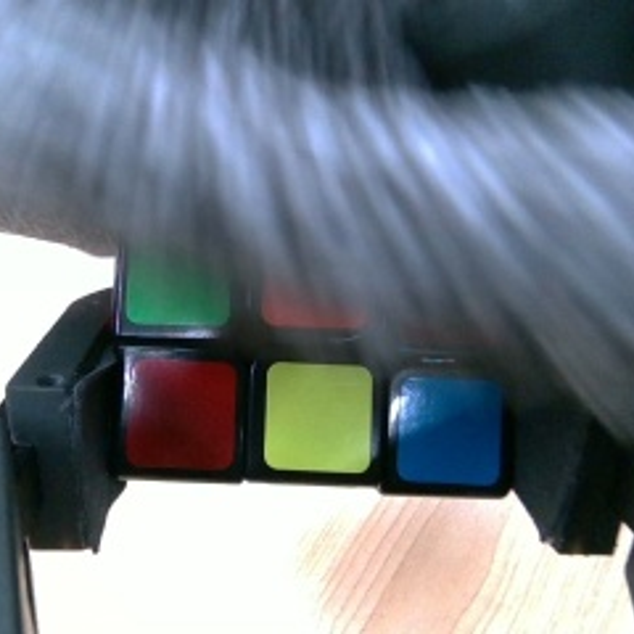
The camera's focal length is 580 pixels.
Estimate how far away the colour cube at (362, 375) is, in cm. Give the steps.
Real span ≈ 5.4 cm
Endpoints: (122, 361), (499, 384)
Span in the image = sqrt((499 - 122)^2 + (384 - 361)^2) = 378 px
Distance = focal length * real span / span in the image = 580 * 5.4 / 378 = 8.3 cm
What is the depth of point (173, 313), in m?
0.083
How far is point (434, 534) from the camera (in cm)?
18.4
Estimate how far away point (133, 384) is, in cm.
8.4
